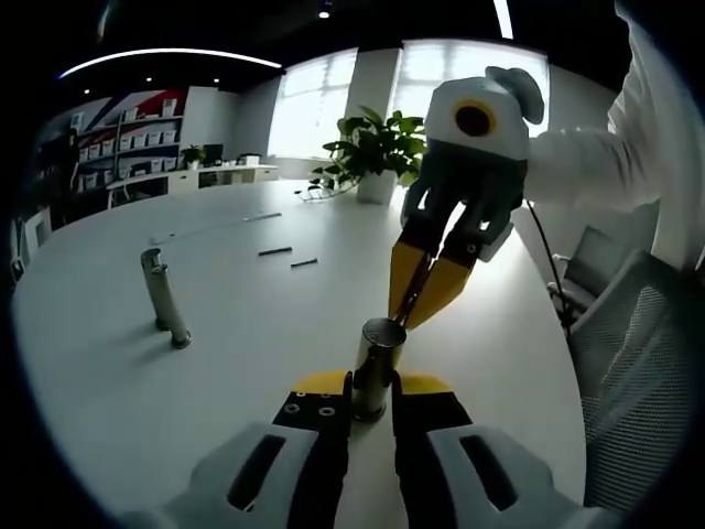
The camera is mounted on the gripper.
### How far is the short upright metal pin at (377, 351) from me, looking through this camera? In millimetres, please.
92 mm or so.

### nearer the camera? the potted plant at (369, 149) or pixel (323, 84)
The potted plant at (369, 149) is closer.

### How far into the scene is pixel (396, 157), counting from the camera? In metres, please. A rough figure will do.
About 0.69 m.

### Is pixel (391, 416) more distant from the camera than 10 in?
nope

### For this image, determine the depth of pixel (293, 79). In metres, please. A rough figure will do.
Somewhere near 3.07 m.

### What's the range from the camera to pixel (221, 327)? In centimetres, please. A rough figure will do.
It's roughly 16 cm from the lens.

